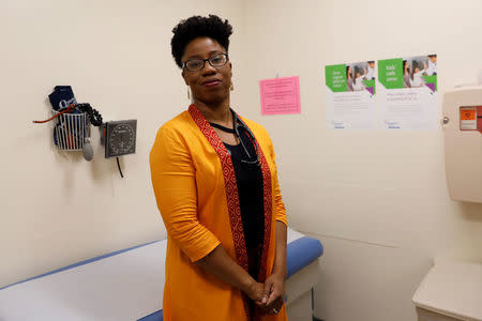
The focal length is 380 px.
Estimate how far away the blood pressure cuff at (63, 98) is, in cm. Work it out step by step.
Edge pixels: (49, 101), (73, 91)
Actual span ≈ 10.1 cm
Span in pixels = √((73 - 49)² + (101 - 91)²) = 26 px
Distance = focal length × actual span / span in pixels = 380 × 10.1 / 26 = 147.6 cm
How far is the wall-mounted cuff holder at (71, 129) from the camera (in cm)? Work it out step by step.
Edge pixels: (74, 111), (74, 151)
Actual span ≈ 15.3 cm
Span in pixels = 151 - 111 = 40 px
Distance = focal length × actual span / span in pixels = 380 × 15.3 / 40 = 145.3 cm
